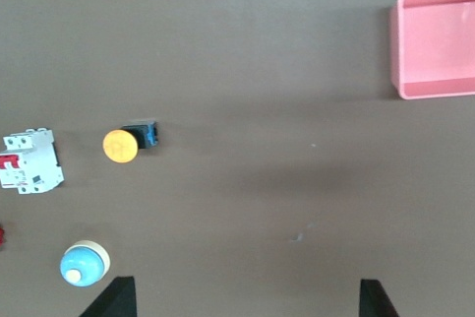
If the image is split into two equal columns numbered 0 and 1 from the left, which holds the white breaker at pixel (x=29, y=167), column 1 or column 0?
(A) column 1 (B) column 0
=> (B) column 0
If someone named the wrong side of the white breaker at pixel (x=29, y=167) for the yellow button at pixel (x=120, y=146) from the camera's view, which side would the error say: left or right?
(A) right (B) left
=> (B) left
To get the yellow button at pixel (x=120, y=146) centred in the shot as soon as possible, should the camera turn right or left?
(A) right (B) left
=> (B) left
